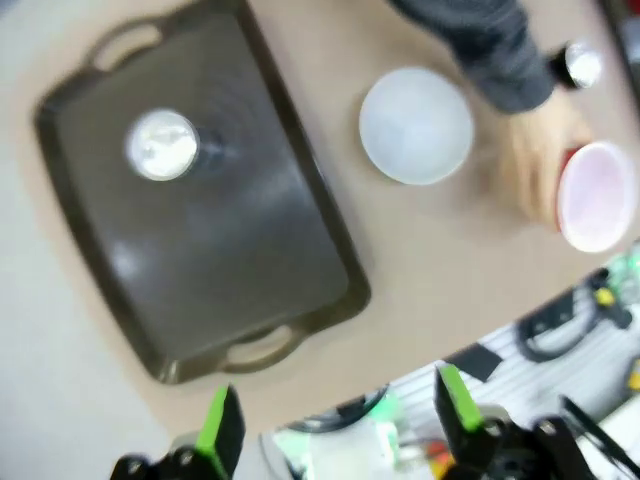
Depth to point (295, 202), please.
15 in
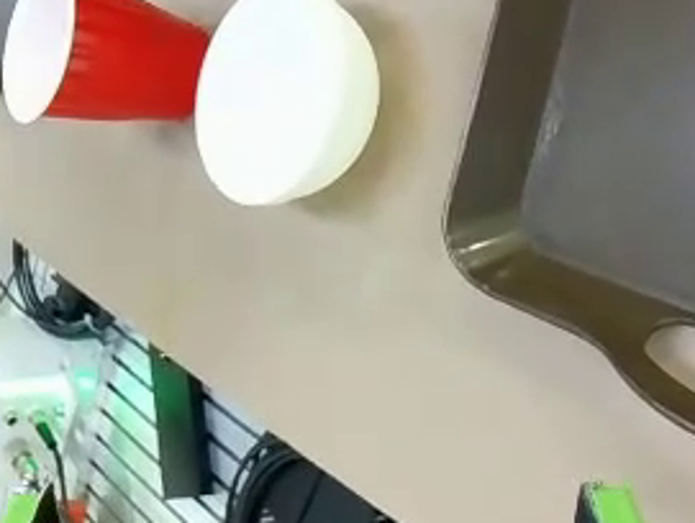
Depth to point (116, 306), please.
25 in
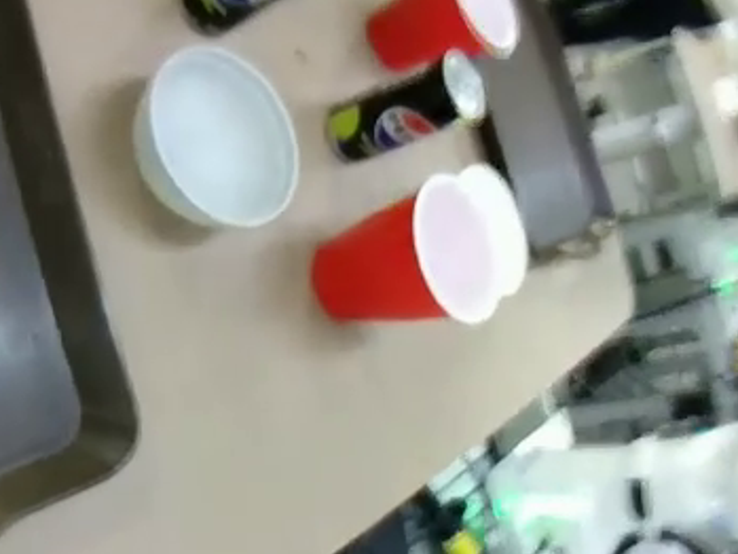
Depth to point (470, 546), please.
32 in
